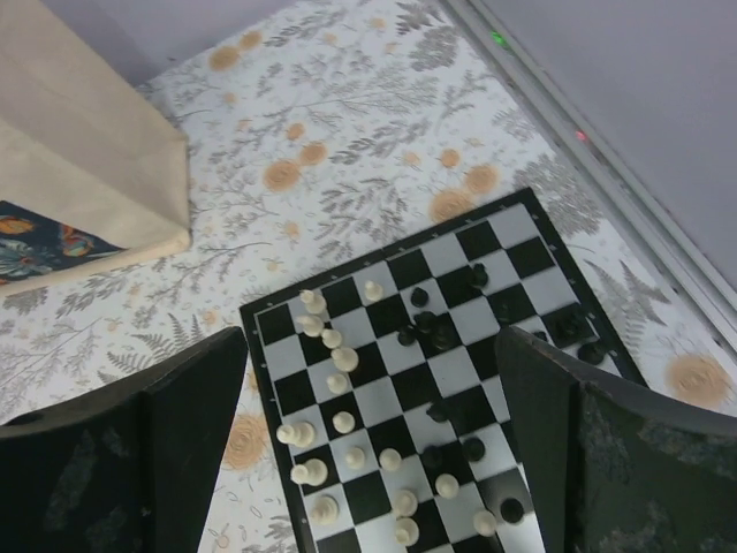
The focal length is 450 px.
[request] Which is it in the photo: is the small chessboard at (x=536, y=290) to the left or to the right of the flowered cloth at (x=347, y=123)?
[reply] right
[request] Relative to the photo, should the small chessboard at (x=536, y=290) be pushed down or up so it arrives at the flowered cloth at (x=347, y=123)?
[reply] up
